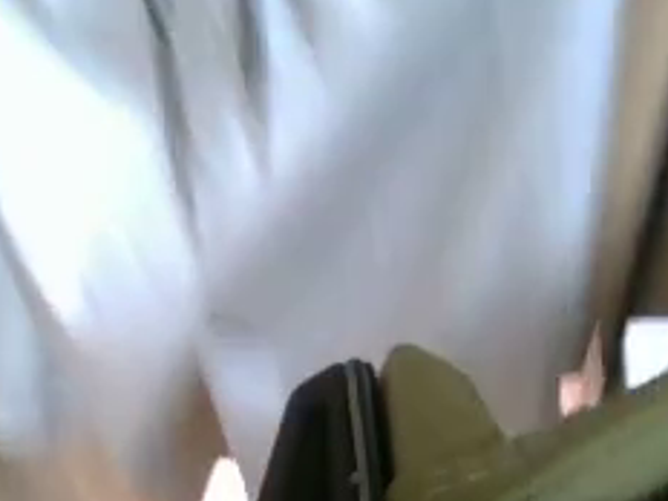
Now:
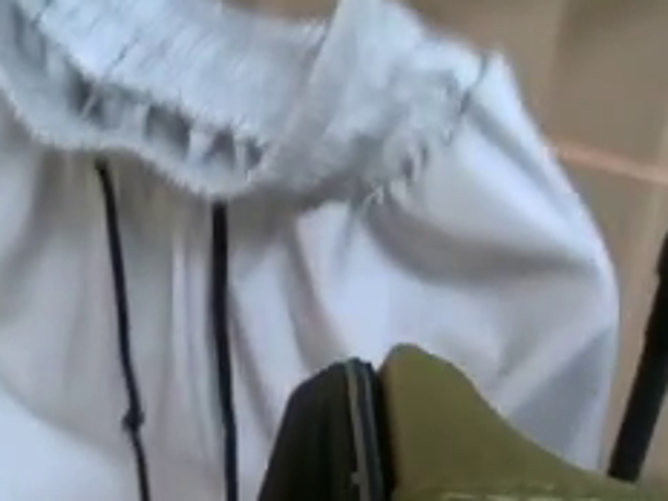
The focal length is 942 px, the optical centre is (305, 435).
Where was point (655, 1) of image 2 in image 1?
out of view
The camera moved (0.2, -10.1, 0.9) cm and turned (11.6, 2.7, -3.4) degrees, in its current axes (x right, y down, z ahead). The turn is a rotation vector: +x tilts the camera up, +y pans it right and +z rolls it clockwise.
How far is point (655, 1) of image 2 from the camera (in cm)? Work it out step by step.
Match in image 1: out of view, so can't triangulate
Estimated depth ≈ 71.5 cm
